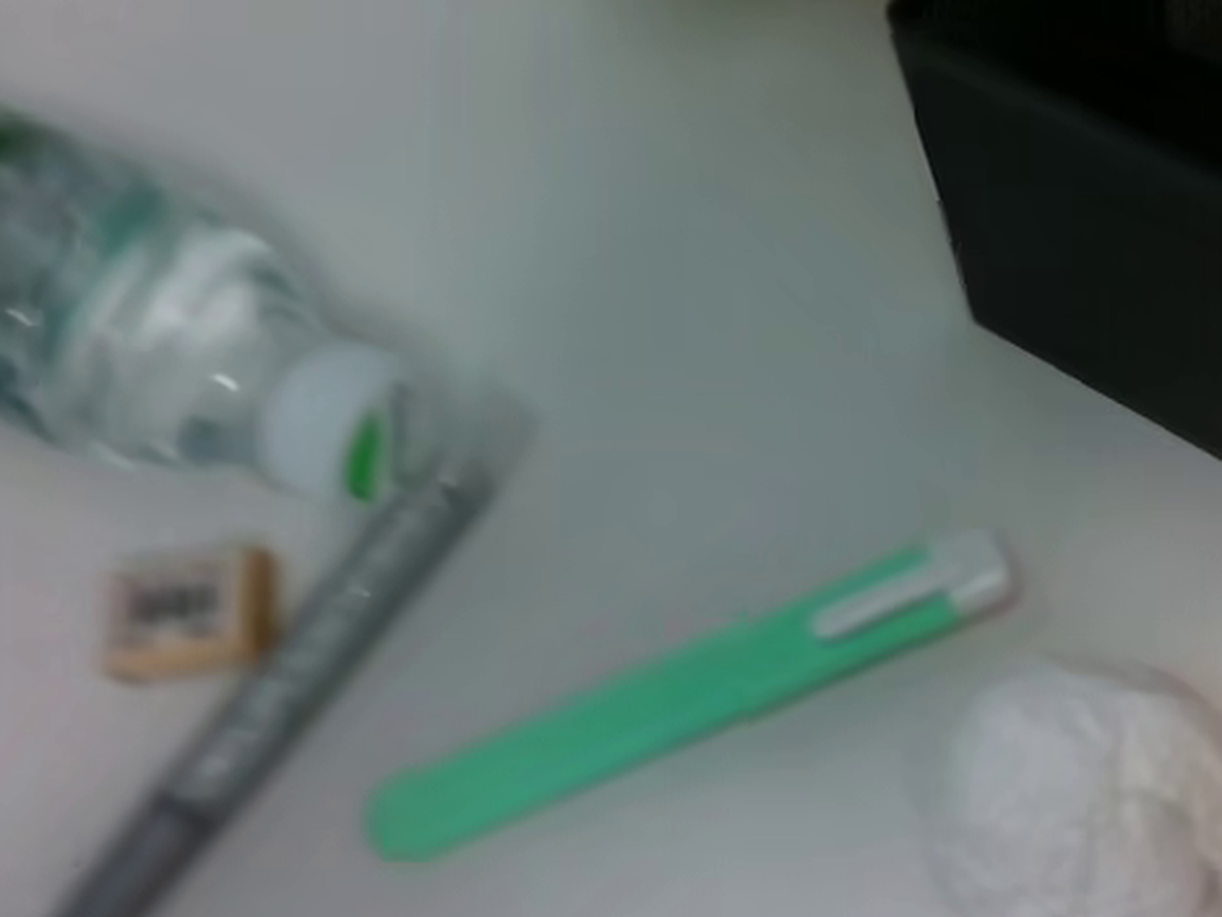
To centre the eraser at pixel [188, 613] in a zoomed-in view, which direction should the image itself be dragged, right or left?

Right.

Would turning the camera right swing it toward or away from the eraser?

Away from.

In photo terms, if a rope tied to the bottle at pixel [118, 324] is pulled leftwards, does the bottle at pixel [118, 324] move toward the centre or away from the centre?

Away from the centre.

After spinning the image a half circle, would the bottle at pixel [118, 324] lie left or right of centre?

Right.

